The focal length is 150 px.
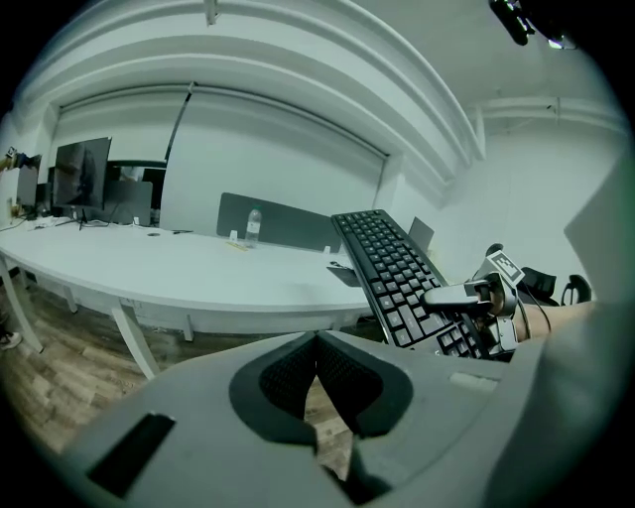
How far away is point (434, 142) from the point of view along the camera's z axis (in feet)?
3.47

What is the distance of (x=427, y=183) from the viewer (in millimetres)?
1343

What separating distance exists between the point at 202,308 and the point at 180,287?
0.291 ft

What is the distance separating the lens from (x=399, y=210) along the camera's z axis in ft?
4.13

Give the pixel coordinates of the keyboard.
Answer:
(393, 267)

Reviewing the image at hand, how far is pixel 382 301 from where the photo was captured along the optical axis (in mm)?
194

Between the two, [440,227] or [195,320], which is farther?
[440,227]

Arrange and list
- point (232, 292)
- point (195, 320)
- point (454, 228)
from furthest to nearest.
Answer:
point (454, 228), point (195, 320), point (232, 292)

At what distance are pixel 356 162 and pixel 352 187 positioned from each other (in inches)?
9.06

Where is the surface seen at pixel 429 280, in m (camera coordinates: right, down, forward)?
(0.175, 0.040, 0.201)

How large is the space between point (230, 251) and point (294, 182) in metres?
0.72

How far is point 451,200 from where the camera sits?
143.7 cm

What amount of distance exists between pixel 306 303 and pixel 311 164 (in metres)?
1.06

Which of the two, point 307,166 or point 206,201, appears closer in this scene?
point 206,201

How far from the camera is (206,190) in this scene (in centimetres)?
85.0

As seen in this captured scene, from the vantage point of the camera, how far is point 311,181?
1.10 m

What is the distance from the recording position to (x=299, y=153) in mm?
1001

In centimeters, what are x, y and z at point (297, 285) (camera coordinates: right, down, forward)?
(-6.8, 10.3, 48.9)
